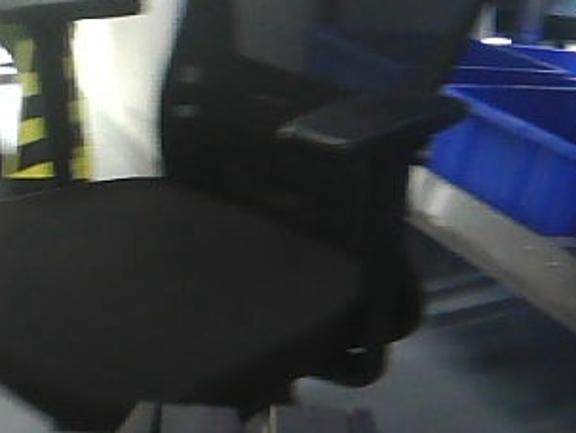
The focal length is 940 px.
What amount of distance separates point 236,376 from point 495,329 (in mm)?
1060

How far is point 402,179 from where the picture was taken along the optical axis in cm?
100.9

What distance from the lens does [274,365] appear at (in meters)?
0.97

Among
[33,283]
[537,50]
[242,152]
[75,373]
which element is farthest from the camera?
[537,50]

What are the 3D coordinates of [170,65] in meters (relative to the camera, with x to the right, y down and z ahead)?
(-0.170, -0.219, 1.361)

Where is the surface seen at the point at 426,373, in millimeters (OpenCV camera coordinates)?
(255, 289, 1725)

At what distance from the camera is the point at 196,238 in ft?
3.87

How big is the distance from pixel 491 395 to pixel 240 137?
2.365 feet

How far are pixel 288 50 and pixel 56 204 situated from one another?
0.37 metres

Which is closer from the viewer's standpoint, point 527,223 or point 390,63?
point 390,63

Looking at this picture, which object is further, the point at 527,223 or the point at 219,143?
the point at 527,223

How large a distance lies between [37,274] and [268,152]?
0.37 metres

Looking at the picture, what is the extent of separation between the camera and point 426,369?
173.2cm

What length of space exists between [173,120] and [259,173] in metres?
0.15

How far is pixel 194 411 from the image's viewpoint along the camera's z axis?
0.11 m

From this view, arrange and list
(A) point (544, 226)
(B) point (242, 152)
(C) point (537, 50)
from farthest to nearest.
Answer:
(C) point (537, 50), (A) point (544, 226), (B) point (242, 152)

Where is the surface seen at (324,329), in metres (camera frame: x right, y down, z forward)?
(0.039, 0.122, 1.006)

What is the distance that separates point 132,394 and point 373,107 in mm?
364

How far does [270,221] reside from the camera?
1.24 meters

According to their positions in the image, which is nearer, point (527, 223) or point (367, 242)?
point (367, 242)

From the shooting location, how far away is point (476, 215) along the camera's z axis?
154.4 cm

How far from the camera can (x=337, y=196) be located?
3.779ft

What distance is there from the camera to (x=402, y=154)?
983 mm
